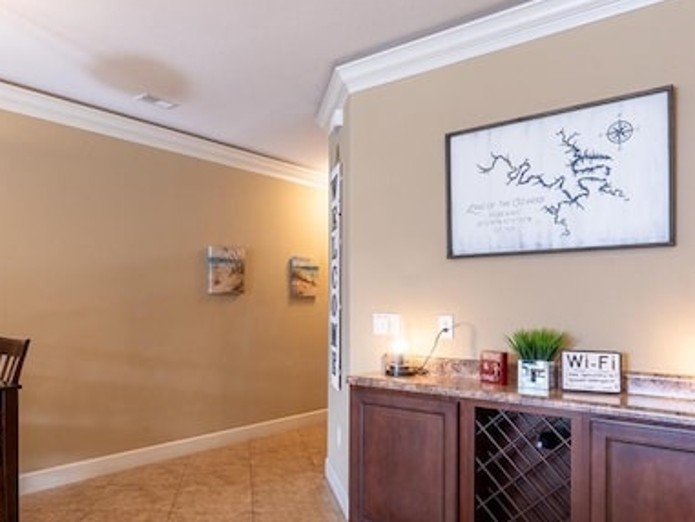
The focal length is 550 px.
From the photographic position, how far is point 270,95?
11.5ft

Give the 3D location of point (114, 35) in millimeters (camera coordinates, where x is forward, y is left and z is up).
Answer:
(2618, 1159, 1111)

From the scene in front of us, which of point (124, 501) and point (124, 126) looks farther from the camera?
point (124, 126)

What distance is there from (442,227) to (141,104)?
2.14 metres

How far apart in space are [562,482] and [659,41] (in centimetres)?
180

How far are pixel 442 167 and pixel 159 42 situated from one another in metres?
1.56

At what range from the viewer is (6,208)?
10.2 ft

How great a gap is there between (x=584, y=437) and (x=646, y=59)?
1.50 meters

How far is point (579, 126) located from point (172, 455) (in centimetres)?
340

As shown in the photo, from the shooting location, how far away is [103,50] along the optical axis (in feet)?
9.05

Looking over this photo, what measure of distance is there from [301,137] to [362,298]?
5.87ft

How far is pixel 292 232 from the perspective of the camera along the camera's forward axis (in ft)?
17.0

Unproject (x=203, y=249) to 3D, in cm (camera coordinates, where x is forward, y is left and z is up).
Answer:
(435, 119, 10)

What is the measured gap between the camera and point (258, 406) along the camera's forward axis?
4.73m

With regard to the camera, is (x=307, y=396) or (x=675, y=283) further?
(x=307, y=396)

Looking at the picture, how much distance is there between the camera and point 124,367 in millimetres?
3706

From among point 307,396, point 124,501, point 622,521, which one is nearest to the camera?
point 622,521

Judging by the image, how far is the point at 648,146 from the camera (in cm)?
242

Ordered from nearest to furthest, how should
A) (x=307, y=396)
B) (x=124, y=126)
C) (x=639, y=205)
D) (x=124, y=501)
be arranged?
(x=639, y=205) → (x=124, y=501) → (x=124, y=126) → (x=307, y=396)

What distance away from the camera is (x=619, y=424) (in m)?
2.09

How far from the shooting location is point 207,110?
3.68 meters

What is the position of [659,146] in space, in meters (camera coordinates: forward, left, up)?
(2.40, -1.18, 0.43)
